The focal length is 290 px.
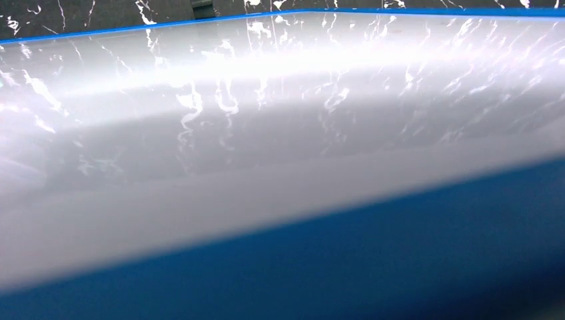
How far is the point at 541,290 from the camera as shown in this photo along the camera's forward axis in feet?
0.101

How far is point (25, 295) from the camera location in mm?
31

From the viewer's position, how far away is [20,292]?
31mm

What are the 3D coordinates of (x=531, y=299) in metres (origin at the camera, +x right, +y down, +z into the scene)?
(0.027, 0.014, 0.030)

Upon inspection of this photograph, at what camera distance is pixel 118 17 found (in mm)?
203

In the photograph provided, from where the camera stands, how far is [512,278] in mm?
32

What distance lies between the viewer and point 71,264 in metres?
0.032

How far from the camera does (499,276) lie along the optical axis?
3.2 centimetres

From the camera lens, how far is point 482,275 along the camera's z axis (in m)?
0.032

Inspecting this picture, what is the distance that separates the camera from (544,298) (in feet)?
0.099
